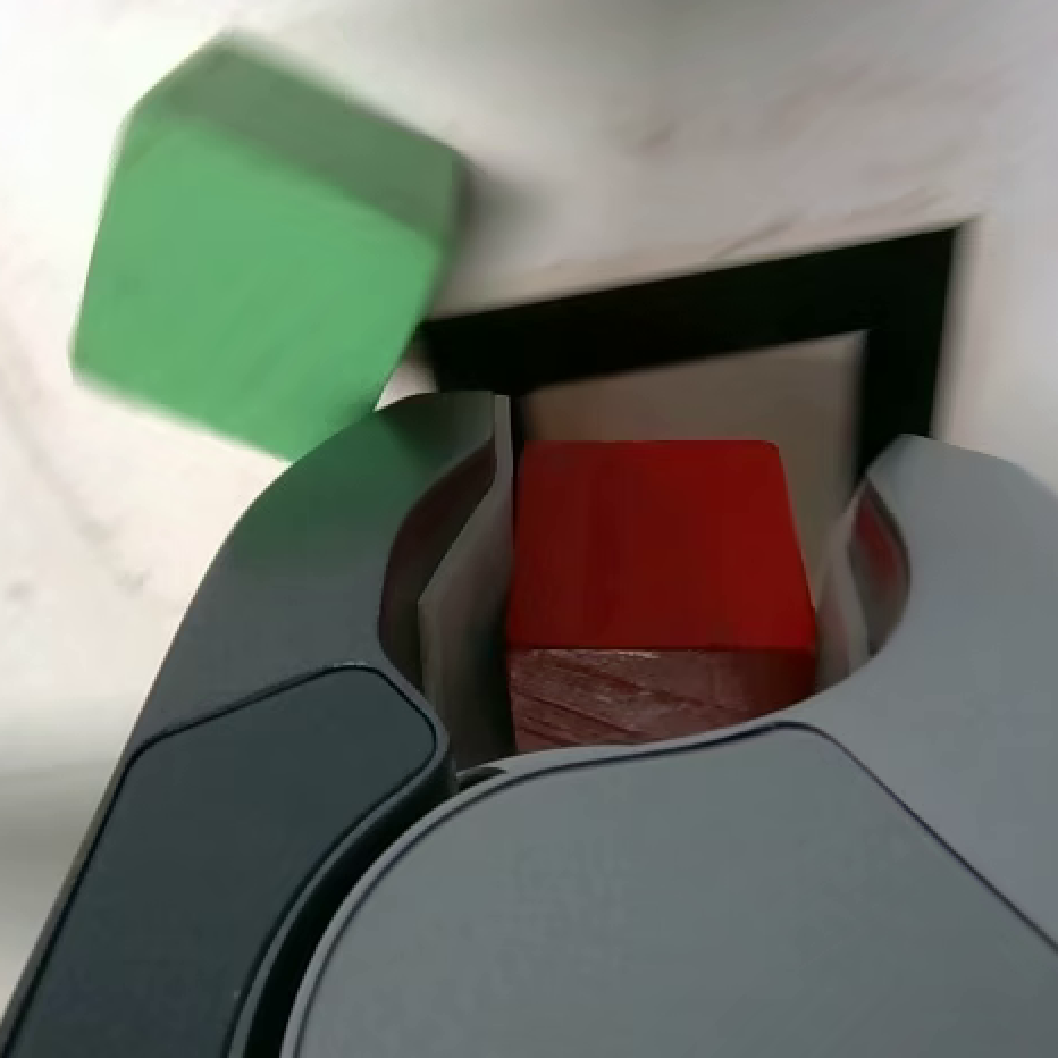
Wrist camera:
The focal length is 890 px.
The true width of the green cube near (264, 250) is 3.9 centimeters.
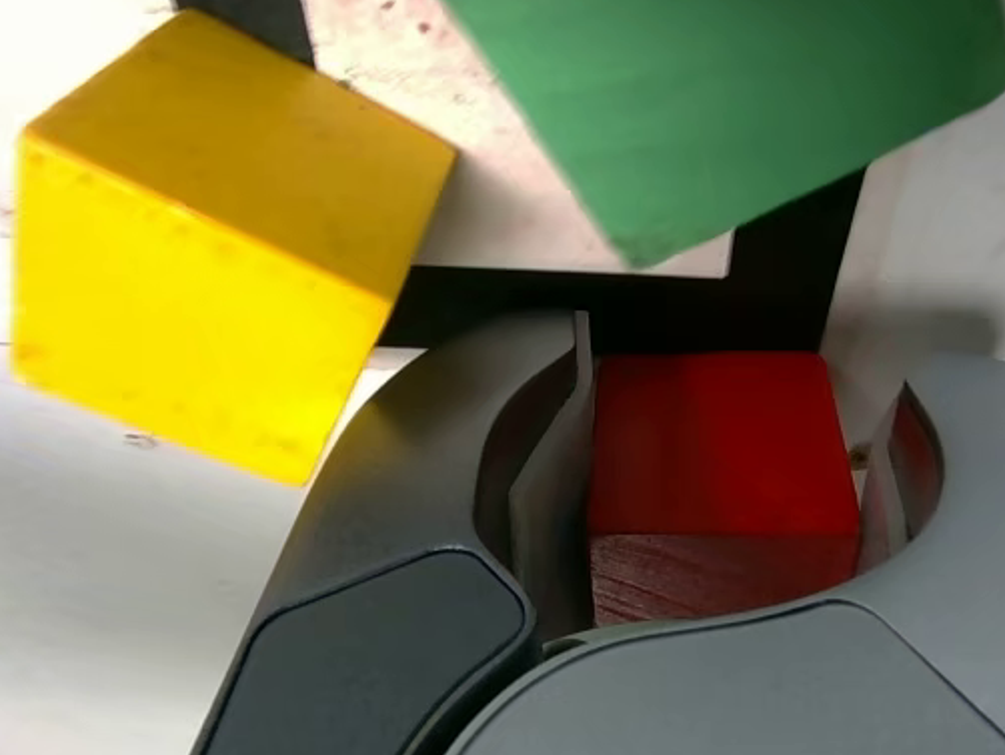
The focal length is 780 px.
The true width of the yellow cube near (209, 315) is 4.0 centimeters.
